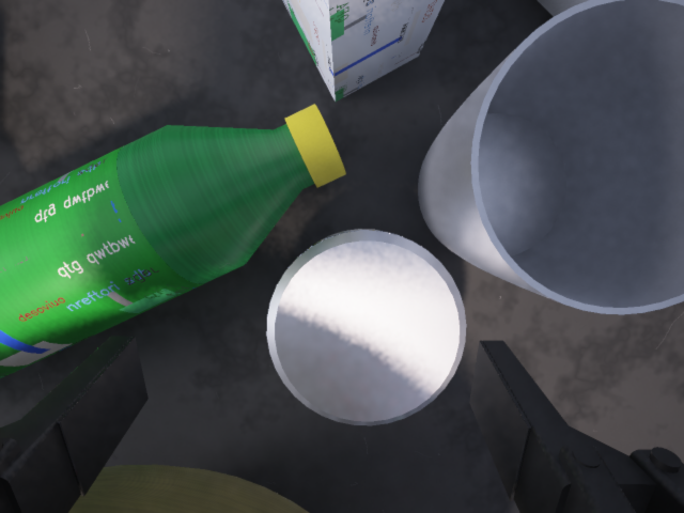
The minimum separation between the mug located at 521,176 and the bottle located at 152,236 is 0.03 m.
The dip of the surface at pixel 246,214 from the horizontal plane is 46 deg.
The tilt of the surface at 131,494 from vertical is 15 deg.
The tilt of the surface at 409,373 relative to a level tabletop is 0 deg.
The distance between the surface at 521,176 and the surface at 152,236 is 0.16 m.
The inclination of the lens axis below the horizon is 85 deg.
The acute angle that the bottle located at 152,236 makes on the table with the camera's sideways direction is 25 deg.
